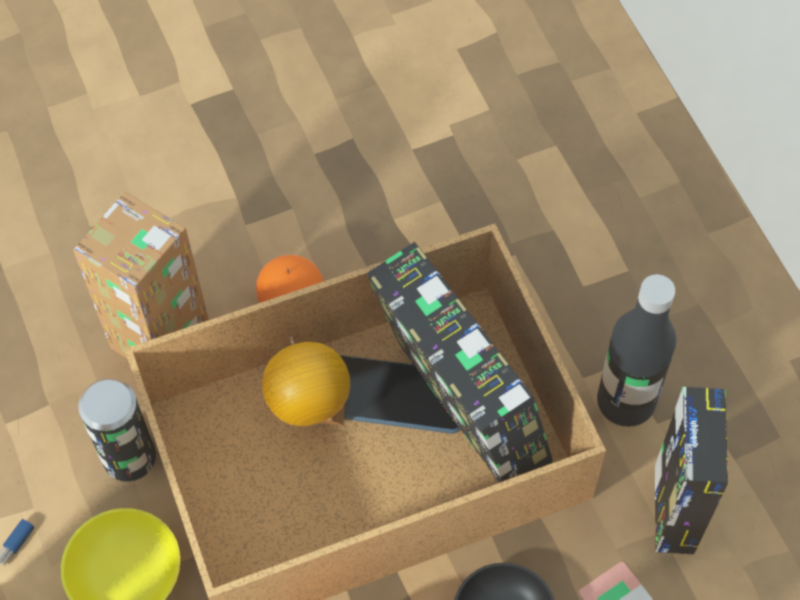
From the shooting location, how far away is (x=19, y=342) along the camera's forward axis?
5.274 ft

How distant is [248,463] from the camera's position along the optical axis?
60.55 inches

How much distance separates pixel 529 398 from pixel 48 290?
1.844 ft

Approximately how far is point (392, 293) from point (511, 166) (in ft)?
1.062

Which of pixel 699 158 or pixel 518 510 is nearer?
pixel 518 510

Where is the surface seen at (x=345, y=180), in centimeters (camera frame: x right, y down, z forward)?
(-6.0, -13.1, 169.9)

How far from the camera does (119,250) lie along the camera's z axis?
1.425 meters

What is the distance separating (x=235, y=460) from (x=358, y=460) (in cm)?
12.2

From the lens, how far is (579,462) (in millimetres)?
1416

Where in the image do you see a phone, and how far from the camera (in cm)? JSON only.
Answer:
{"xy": [393, 396], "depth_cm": 156.3}

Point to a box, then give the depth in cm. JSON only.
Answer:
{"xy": [461, 365], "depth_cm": 139.6}

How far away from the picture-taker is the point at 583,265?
1646mm

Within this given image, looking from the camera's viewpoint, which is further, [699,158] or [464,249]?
[699,158]

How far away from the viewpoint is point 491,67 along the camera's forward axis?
177.1 cm

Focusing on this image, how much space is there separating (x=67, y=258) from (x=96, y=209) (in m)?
0.066

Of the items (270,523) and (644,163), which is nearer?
(270,523)

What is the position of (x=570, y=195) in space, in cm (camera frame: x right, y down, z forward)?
(18.5, -11.4, 168.8)

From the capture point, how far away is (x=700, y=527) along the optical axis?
1.427m

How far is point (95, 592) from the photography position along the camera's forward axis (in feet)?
4.837
